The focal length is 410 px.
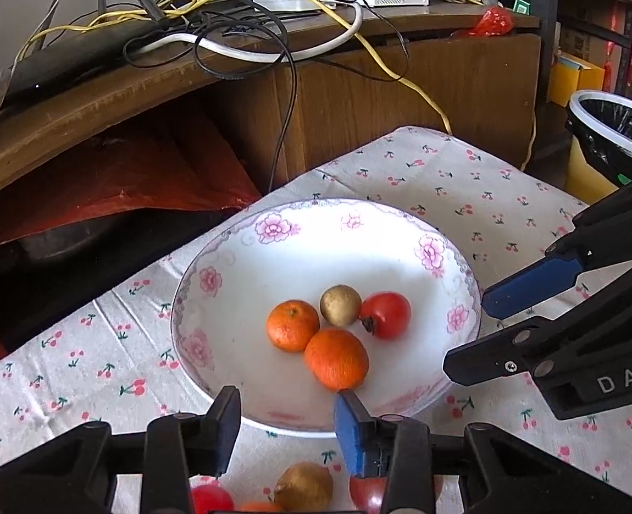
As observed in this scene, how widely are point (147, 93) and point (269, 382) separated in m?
0.210

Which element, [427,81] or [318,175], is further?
[427,81]

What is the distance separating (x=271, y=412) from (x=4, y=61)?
0.562 meters

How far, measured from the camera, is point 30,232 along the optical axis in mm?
286

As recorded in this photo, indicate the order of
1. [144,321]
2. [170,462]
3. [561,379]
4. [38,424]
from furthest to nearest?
[144,321], [38,424], [561,379], [170,462]

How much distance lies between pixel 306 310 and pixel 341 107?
0.231 metres

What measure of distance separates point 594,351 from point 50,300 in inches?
15.43

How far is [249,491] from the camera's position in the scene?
0.174 m

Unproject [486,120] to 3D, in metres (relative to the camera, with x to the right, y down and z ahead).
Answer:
(0.228, -0.187, 0.494)

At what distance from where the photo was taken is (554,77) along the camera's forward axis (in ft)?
2.631

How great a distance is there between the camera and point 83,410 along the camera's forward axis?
204mm

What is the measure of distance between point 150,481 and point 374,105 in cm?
39.3

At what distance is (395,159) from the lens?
0.379 metres

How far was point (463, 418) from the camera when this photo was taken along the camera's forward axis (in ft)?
0.646

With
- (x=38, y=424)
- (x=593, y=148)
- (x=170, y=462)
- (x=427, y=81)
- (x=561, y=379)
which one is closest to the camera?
(x=170, y=462)

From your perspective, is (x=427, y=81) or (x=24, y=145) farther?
(x=427, y=81)

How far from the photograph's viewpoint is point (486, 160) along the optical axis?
37.9cm

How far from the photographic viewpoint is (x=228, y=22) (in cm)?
30.0

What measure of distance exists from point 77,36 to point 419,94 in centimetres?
39.6

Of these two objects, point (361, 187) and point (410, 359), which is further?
point (361, 187)

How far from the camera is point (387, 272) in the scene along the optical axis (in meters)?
0.271

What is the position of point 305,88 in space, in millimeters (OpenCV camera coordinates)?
(-7, -150, 342)

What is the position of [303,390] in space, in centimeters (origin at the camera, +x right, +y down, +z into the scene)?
(-0.6, 7.0, 20.9)
